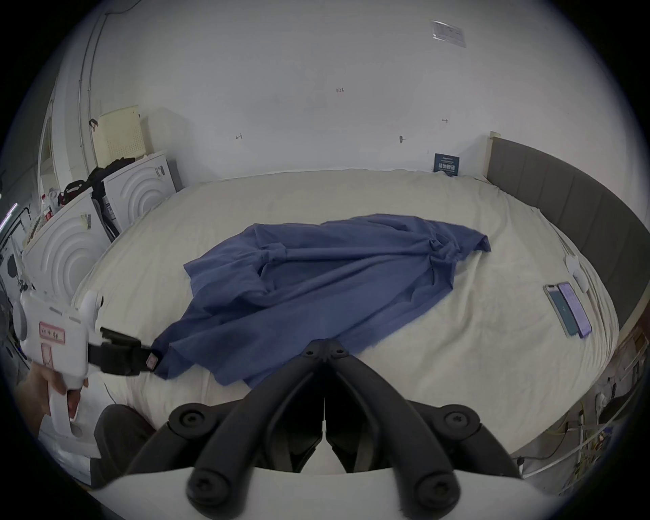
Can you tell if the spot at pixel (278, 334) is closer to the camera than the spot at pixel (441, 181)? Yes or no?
yes
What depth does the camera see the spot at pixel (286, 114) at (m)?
0.882
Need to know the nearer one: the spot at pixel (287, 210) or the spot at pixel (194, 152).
spot at pixel (287, 210)
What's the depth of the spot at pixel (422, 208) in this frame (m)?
0.513
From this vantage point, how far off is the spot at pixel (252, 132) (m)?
0.955
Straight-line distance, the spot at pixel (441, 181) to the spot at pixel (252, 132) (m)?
1.096
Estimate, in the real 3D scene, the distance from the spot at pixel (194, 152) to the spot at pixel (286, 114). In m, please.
0.751
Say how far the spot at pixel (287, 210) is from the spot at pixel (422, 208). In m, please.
0.401
